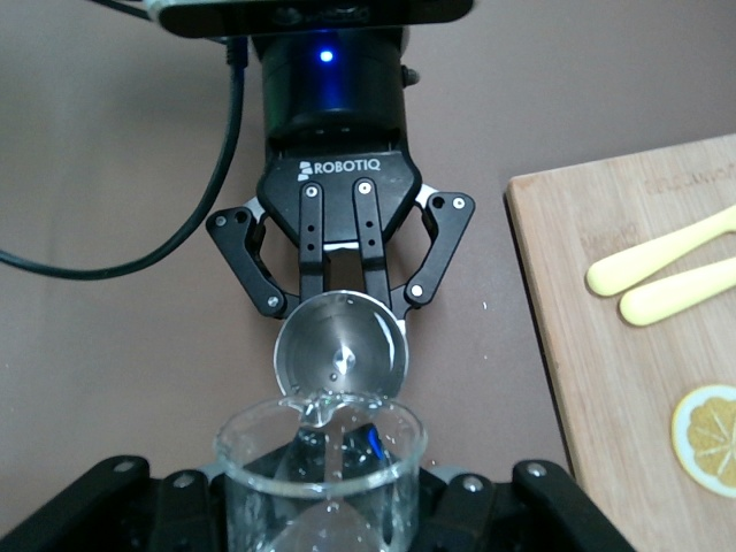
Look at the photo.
Question: what is distance of the point at (x=465, y=253) to the camera
(Unit: cm)
Answer: approx. 31.1 centimetres

Question: I need to know if the point at (x=270, y=420) is closer than 28 centimetres to the camera. Yes or no?
Answer: yes

Question: camera to the point at (x=301, y=86) distance pls
(Unit: cm)
Answer: approx. 18.9 centimetres

Question: am i right that the point at (x=582, y=505) is further from camera than the point at (x=685, y=487)
Yes or no?
Answer: no

Question: Has the point at (x=557, y=156) got more than 20 centimetres of space between it and the camera? Yes or no?
Answer: yes

Question: How far back from the lens is the point at (x=129, y=109)? (Unit: cm)
Answer: approx. 38.1 centimetres

